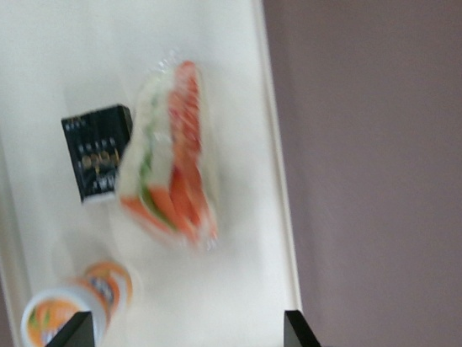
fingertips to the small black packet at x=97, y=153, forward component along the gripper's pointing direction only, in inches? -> About 4.6in along the axis.
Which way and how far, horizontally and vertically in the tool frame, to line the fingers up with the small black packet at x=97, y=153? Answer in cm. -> Move 8.4cm left and 7.8cm up.
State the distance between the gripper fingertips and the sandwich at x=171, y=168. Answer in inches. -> That's about 3.3in.
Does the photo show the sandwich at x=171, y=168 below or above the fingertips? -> In the photo, the sandwich at x=171, y=168 is above the fingertips.
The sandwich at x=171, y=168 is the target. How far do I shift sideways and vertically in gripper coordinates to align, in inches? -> It's 0.6in left and 2.7in up in the gripper's frame.
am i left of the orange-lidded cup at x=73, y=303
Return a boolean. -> False
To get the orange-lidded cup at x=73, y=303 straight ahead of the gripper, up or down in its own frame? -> It's down in the gripper's frame.
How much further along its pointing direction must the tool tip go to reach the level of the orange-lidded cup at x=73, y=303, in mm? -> Estimated 59mm.
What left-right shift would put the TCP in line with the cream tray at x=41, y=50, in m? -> Probably 0.143m left.
